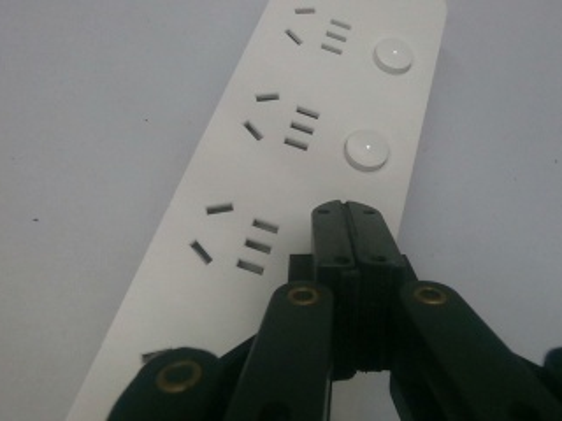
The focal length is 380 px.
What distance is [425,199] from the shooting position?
153 mm

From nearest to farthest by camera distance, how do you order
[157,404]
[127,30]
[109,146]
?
[157,404] → [109,146] → [127,30]

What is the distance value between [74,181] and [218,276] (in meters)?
0.075

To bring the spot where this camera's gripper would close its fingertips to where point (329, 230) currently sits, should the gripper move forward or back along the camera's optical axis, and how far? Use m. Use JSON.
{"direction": "back", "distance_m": 0.030}

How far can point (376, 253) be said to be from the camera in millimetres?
74

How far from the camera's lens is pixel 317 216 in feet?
0.293

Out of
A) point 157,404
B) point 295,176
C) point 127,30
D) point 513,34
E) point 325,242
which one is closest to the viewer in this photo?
point 157,404

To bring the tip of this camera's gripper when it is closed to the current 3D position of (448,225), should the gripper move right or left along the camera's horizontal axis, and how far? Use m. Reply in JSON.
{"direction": "right", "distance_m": 0.053}

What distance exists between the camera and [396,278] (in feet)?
0.233

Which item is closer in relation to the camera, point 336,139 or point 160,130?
point 336,139

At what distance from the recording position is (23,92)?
15.4 centimetres

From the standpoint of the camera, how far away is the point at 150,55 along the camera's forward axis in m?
0.165

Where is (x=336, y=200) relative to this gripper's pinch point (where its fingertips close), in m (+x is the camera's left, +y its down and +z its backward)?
(-0.002, -0.009, -0.001)

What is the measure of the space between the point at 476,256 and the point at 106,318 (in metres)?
0.136

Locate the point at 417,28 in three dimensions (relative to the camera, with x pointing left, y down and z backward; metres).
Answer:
(-0.052, -0.070, -0.143)

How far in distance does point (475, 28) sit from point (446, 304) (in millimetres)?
179

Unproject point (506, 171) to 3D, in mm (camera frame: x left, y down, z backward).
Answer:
(-98, -17, -161)

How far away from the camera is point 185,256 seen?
0.346ft

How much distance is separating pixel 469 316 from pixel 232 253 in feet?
0.209

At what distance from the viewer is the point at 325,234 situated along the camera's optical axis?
81mm

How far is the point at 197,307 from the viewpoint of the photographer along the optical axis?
101 millimetres

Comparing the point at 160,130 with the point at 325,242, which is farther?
the point at 160,130

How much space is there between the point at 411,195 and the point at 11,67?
169 millimetres

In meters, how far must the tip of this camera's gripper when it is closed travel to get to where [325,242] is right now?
0.034

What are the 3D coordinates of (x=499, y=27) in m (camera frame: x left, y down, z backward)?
(-0.113, -0.095, -0.191)

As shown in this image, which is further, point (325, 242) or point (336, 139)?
point (336, 139)

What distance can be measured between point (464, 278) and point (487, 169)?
5.1 centimetres
